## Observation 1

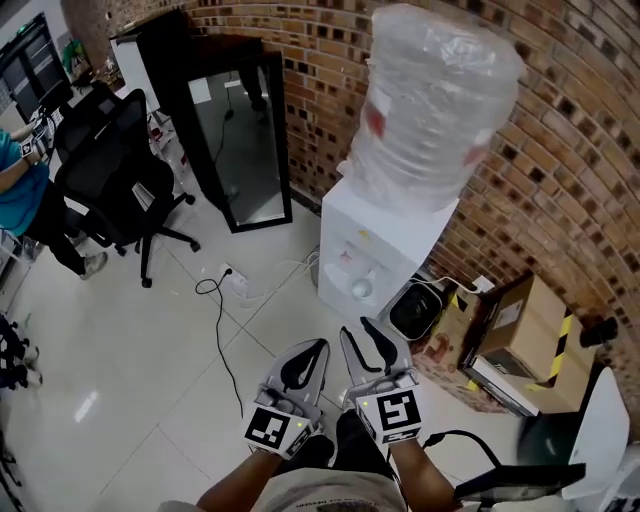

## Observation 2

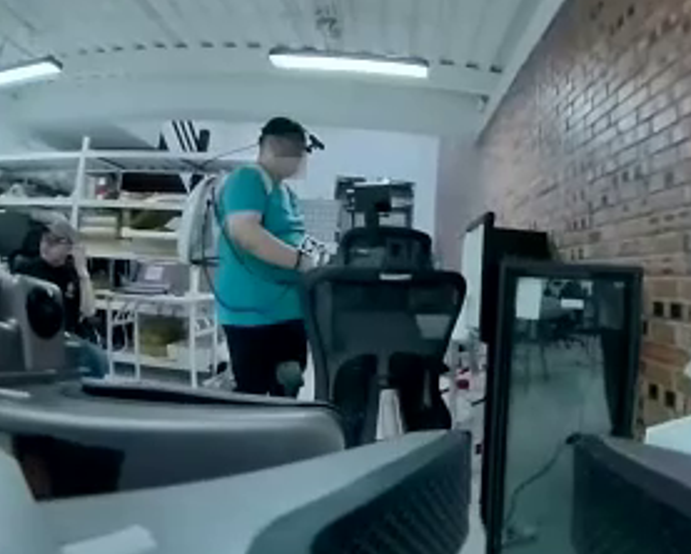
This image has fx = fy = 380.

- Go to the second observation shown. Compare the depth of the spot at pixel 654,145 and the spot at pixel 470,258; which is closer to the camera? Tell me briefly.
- Looks like the spot at pixel 654,145.
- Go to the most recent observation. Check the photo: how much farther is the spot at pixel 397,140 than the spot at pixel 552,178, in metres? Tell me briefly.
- About 2.50 metres further away.
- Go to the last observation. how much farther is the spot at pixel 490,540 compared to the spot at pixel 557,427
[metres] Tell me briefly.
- The spot at pixel 490,540 is farther by 0.12 metres.
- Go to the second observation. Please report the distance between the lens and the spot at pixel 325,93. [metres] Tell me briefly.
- Maybe 3.38 metres.
